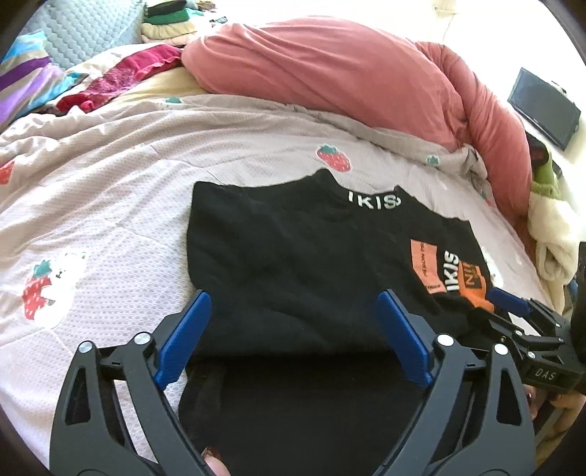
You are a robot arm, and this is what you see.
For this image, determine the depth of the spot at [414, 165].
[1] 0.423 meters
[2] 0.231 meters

[1]

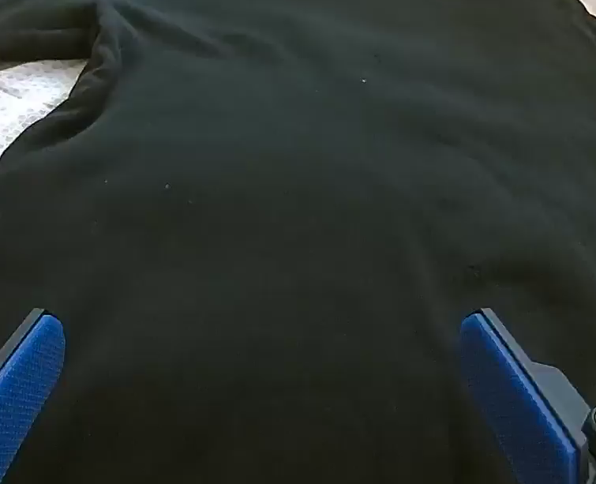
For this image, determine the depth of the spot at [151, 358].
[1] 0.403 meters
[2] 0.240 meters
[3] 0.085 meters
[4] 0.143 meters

[4]

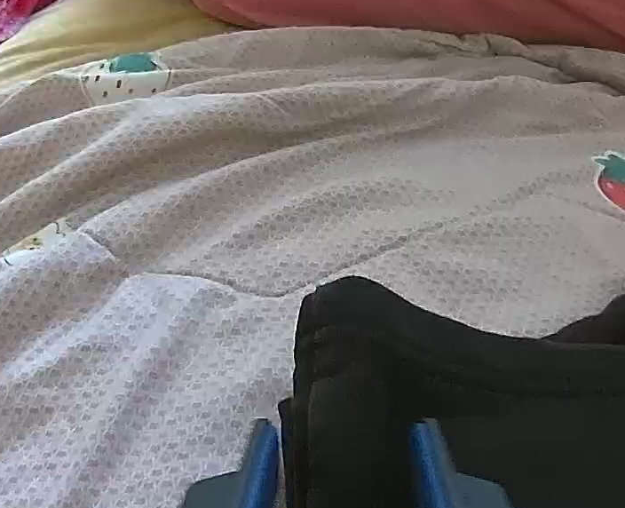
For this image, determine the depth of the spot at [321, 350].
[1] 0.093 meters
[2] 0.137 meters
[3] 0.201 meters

[2]

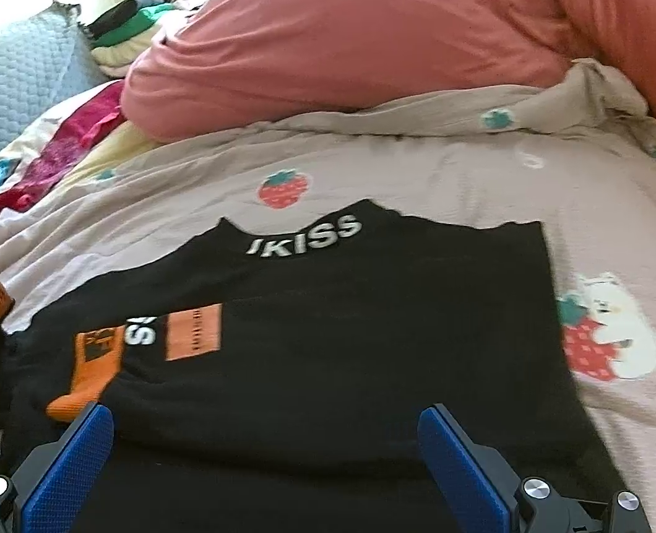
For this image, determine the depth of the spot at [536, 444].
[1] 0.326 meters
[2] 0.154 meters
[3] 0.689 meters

[2]

